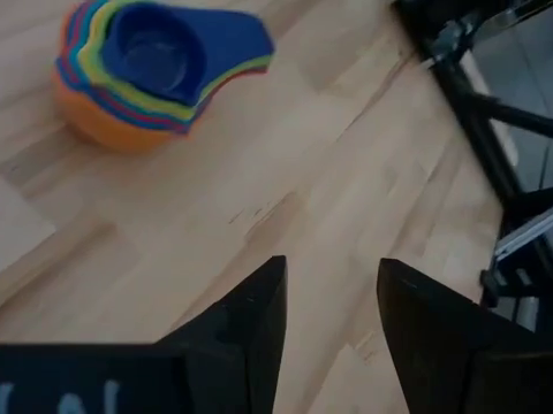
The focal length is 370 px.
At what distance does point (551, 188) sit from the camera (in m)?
0.598

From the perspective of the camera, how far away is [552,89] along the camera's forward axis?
370.5 cm

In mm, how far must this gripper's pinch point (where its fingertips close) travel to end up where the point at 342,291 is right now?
259

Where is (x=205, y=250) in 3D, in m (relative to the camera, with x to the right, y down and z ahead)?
(-0.052, 0.032, 0.278)

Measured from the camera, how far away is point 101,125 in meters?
0.216

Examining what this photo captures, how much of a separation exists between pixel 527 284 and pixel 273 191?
65.2 centimetres

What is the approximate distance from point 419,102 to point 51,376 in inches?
22.20

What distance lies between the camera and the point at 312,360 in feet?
1.043

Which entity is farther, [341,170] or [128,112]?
[341,170]

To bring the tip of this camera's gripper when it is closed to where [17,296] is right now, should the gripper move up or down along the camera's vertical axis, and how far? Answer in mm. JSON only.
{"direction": "down", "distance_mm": 28}

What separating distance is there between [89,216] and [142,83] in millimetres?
92

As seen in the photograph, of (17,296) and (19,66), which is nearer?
(17,296)

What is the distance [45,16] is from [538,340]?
300 millimetres

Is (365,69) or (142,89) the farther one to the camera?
(365,69)

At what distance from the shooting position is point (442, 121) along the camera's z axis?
55.8 centimetres

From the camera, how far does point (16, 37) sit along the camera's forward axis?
0.232 metres

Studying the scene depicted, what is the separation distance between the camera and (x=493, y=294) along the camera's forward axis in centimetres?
53.8

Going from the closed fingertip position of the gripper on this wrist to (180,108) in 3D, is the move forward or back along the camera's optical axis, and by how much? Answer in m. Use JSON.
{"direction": "forward", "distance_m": 0.102}

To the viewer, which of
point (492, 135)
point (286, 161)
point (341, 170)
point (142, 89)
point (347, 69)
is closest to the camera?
point (142, 89)

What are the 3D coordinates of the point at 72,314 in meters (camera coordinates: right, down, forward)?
(-0.117, 0.062, 0.220)

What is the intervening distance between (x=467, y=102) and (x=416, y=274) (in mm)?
580

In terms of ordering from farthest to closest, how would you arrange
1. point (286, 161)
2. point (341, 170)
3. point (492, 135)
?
point (492, 135)
point (341, 170)
point (286, 161)

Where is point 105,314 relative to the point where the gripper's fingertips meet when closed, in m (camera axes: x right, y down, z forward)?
(-0.120, 0.045, 0.122)

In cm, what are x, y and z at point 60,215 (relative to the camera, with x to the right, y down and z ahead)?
(-12.6, 0.5, 22.7)

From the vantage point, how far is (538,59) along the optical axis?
11.854 feet

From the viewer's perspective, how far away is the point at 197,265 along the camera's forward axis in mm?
272

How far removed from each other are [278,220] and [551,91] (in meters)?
4.566
